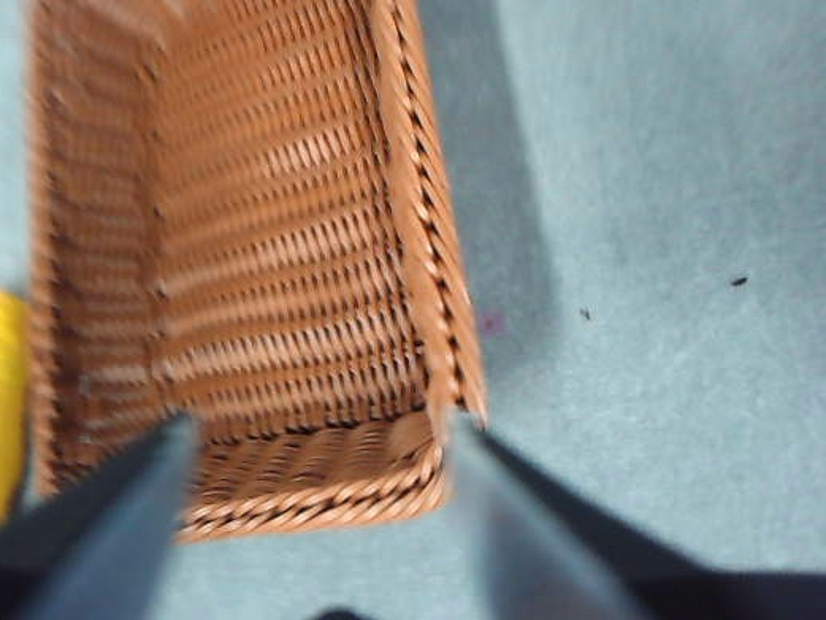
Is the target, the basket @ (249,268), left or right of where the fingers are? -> Left
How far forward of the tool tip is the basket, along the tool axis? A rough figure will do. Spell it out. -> Twenty centimetres
